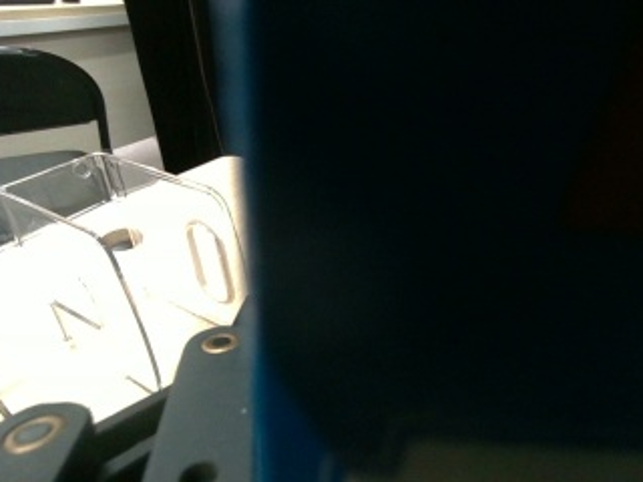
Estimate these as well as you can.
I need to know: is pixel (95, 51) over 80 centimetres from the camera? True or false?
true
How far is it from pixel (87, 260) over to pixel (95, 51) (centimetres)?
around 180.6 centimetres
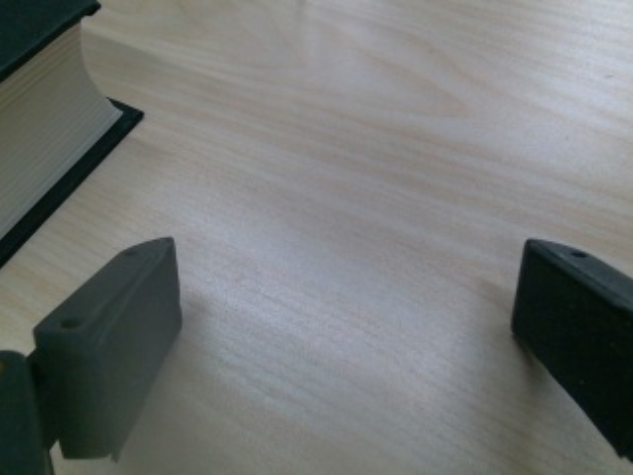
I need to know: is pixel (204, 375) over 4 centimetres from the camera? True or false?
true
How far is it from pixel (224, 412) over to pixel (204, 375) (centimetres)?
around 1.0 centimetres
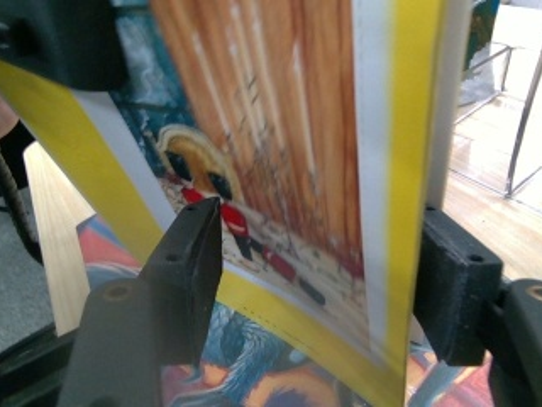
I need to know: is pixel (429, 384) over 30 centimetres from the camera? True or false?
false
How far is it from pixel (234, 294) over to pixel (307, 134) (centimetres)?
around 11.1 centimetres
